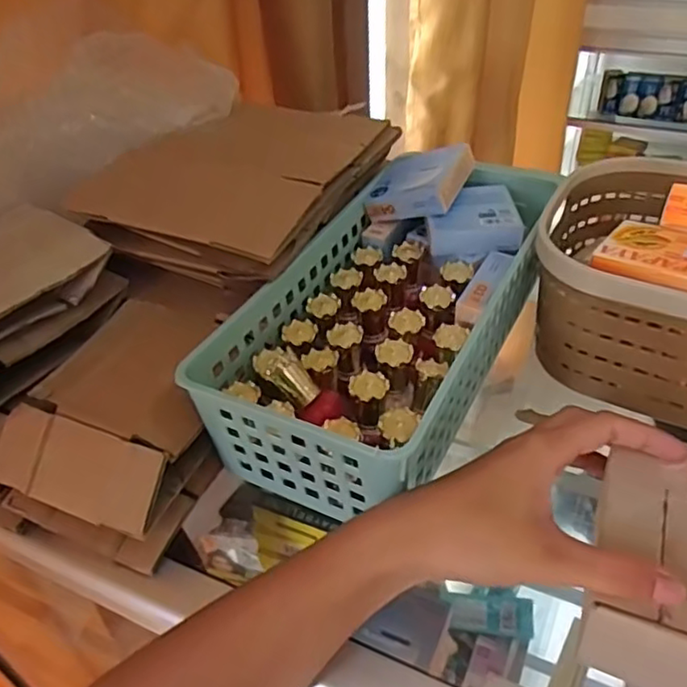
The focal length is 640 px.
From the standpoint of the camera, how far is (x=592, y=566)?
0.864 feet

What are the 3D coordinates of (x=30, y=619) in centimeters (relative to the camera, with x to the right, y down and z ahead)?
(-32.6, 28.8, 66.4)

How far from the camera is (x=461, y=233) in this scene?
44.1 centimetres

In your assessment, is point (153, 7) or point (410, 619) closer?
point (410, 619)

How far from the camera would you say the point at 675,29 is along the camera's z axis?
1.539 m

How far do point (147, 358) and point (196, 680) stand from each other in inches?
7.23

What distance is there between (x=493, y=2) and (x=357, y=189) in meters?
0.681

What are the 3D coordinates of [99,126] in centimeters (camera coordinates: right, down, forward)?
(-17.4, -15.5, 45.5)

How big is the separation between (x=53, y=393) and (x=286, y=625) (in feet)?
0.635

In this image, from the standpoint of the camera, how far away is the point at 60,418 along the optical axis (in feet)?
1.151

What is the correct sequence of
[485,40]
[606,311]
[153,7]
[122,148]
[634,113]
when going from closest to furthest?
[606,311], [122,148], [153,7], [485,40], [634,113]

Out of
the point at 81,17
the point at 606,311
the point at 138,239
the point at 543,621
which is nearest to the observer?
the point at 606,311

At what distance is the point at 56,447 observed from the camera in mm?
350

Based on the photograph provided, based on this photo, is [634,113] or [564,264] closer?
[564,264]

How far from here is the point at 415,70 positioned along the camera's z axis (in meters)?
0.989

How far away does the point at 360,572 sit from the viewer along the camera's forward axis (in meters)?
0.273

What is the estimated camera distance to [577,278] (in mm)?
368

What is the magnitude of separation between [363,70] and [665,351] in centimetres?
55.3

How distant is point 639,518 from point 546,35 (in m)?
1.211

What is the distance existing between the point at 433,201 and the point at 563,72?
43.73 inches

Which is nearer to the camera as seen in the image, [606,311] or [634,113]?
[606,311]

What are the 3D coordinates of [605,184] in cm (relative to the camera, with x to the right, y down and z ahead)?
(18.8, -11.4, 45.6)

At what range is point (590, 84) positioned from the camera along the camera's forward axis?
1885 millimetres
